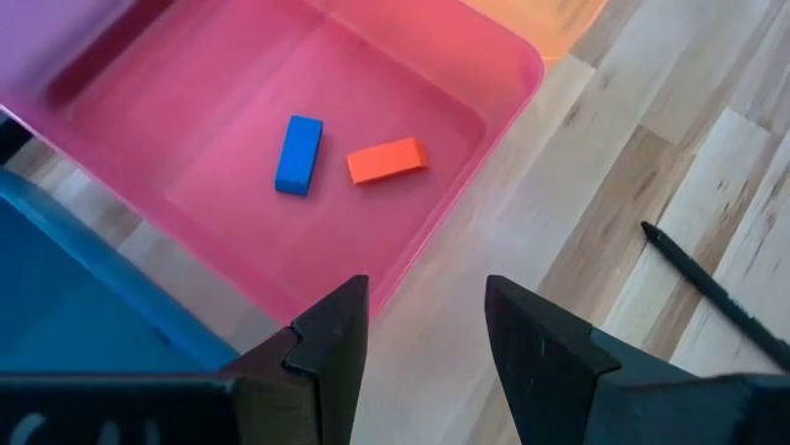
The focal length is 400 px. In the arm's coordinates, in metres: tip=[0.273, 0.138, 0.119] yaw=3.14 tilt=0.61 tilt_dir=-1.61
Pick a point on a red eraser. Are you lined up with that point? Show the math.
Red eraser: pixel (385, 158)
Spot straight below the gripper: (410, 316)
Gap right in the image ≈ -0.015 m
Gap up in the image ≈ 0.096 m
Image right, in the arm's axes = (cos(yaw), sin(yaw)) = (cos(3.14), sin(3.14)) = (-1.000, 0.002)
Image up, in the arm's axes = (-sin(yaw), cos(yaw)) = (-0.002, -1.000)
Move = gap right × image right + gap up × image up = -0.015 × (-1.000, 0.002) + 0.096 × (-0.002, -1.000) = (0.015, -0.096) m
Goal = tip + move = (0.273, 0.138) + (0.015, -0.096) = (0.288, 0.042) m
Length of the move = √(0.015² + (-0.096)²) = 0.097 m
Lined up (within 0.02 m)? 0.097 ≥ 0.02, so no
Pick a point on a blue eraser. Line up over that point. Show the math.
Blue eraser: pixel (298, 153)
Spot straight below the gripper: (410, 316)
Gap right in the image ≈ -0.069 m
Gap up in the image ≈ 0.099 m
Image right, in the arm's axes = (cos(yaw), sin(yaw)) = (cos(3.14), sin(3.14)) = (-1.000, 0.002)
Image up, in the arm's axes = (-sin(yaw), cos(yaw)) = (-0.002, -1.000)
Move = gap right × image right + gap up × image up = -0.069 × (-1.000, 0.002) + 0.099 × (-0.002, -1.000) = (0.069, -0.099) m
Goal = tip + move = (0.273, 0.138) + (0.069, -0.099) = (0.342, 0.039) m
Length of the move = √(0.069² + (-0.099)²) = 0.121 m
Lined up already (within 0.02 m)? 0.121 ≥ 0.02, so no
